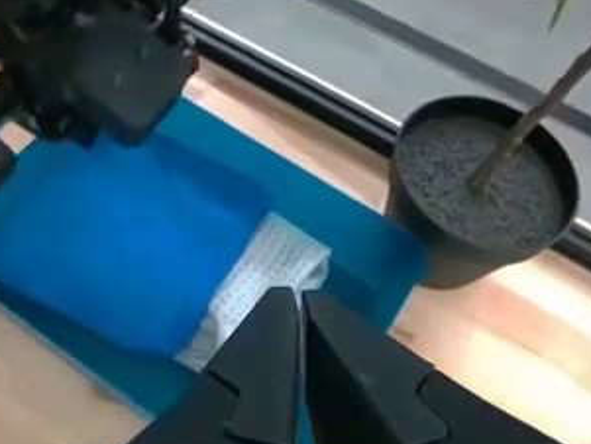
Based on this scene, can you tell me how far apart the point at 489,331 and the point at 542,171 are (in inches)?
4.78

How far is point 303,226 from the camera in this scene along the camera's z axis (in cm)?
44.7

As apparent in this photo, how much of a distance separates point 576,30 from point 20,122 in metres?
2.014

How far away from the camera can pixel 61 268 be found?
1.309 ft

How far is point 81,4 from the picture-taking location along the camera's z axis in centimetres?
29.3

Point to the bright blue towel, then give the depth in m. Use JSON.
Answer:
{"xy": [108, 256], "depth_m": 0.406}

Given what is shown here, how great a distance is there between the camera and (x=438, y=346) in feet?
1.505

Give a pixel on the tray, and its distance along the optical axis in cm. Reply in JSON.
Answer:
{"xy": [10, 297], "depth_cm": 39.7}

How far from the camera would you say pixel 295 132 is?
1.738 ft

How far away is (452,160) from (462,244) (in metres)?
0.062

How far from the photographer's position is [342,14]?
1.900m

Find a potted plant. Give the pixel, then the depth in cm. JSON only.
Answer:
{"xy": [491, 189], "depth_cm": 41.8}

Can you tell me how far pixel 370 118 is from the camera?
0.534 meters

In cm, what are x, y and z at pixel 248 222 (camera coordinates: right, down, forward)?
(-3.4, 0.0, 44.2)

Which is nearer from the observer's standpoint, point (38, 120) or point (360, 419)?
point (360, 419)

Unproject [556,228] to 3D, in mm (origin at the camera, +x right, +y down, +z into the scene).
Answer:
(162, 4, 409)

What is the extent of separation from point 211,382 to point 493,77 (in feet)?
6.331

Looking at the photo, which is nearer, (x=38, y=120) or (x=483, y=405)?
(x=483, y=405)

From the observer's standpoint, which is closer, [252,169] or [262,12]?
[252,169]

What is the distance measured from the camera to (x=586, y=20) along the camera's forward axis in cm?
202.9

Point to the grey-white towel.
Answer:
(260, 277)
